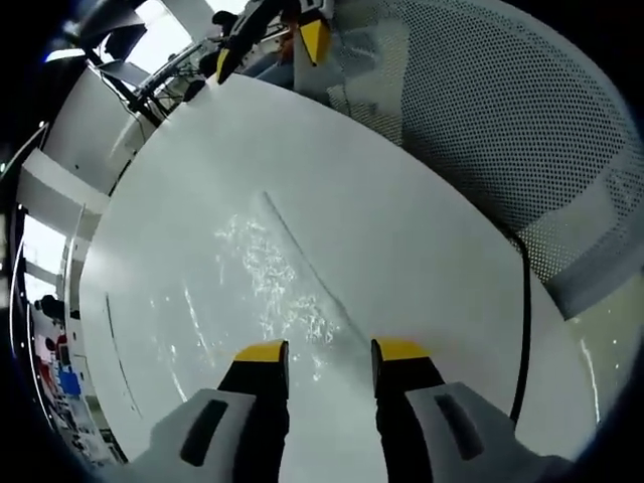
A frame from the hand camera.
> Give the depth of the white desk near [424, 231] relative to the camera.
roughly 15.2 centimeters
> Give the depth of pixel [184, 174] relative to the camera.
roughly 27.6 centimeters
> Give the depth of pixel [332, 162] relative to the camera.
roughly 19.5 centimeters
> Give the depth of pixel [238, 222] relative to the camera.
roughly 20.5 centimeters
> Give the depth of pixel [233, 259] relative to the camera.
roughly 19.4 centimeters
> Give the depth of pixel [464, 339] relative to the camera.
roughly 12.0 centimeters
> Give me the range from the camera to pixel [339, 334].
roughly 14.7 centimeters
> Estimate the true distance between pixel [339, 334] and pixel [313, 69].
roughly 31.2 centimeters
